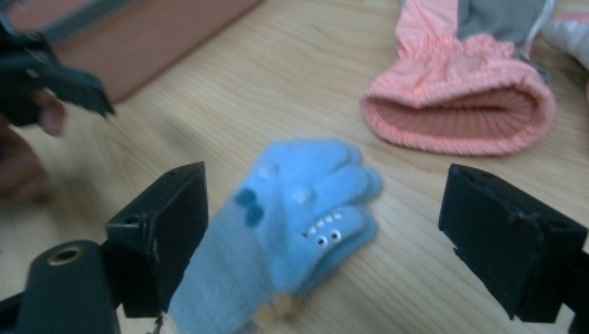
how far away is the spot at pixel (475, 294) from the spot at pixel (145, 130)
I need it in m. -> Approx. 0.279 m.
how far away is the spot at pixel (197, 189) from the spot at pixel (468, 316)
I need it in m. -> Approx. 0.133 m.
how far away is the spot at pixel (370, 319) from the spot at pixel (295, 92)
I need it in m. -> Approx. 0.181 m.
what is distance of the spot at pixel (370, 319) to the camera
I need it in m. -> Approx. 0.145 m.
From this vantage point, how far off is the spot at pixel (295, 92), in m? -> Approx. 0.258 m.
For this image, determine the depth of the spot at pixel (468, 316). I need it in m. -> Approx. 0.137 m.
What's the range from the camera to the spot at pixel (197, 189), in m? -> Approx. 0.089 m.
What depth would a depth sensor at the camera report for the spot at pixel (93, 42), in m? -> Approx. 0.268 m.
